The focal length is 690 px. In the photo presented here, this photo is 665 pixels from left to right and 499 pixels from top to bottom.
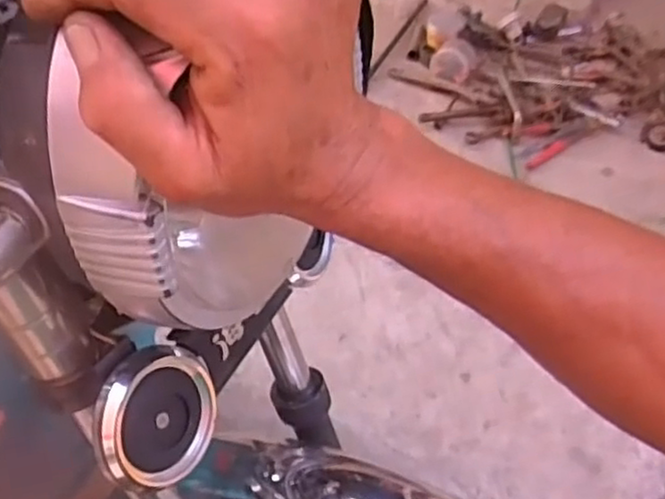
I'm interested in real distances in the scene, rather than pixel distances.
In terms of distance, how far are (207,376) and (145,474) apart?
6.9 centimetres

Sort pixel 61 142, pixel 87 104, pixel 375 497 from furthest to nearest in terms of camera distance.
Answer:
pixel 375 497 → pixel 61 142 → pixel 87 104

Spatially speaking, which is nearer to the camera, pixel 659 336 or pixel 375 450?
pixel 659 336

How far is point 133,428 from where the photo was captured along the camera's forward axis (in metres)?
0.357

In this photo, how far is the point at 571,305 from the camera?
0.283 meters

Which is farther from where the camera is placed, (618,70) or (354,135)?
(618,70)

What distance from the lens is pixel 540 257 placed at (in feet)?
0.926

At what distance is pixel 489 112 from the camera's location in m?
1.603

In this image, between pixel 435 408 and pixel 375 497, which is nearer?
pixel 375 497

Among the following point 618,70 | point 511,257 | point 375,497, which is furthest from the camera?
point 618,70

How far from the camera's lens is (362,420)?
1114 millimetres

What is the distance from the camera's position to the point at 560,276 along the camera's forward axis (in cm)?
28.3

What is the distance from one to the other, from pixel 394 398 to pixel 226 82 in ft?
3.204

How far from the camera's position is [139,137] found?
0.233m

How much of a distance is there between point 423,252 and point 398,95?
4.868ft

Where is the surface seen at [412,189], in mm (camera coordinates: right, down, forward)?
(31, -22, 280)

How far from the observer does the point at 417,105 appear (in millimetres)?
1681

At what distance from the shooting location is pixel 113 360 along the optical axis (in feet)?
1.185

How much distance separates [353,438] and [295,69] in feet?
3.053

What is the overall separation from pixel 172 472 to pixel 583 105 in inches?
58.23

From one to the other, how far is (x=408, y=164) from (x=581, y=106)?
57.75 inches

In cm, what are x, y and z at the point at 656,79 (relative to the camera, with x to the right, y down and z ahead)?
(78.5, -39.9, 179.8)

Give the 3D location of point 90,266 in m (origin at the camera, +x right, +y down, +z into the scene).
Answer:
(-0.100, 0.008, 0.284)
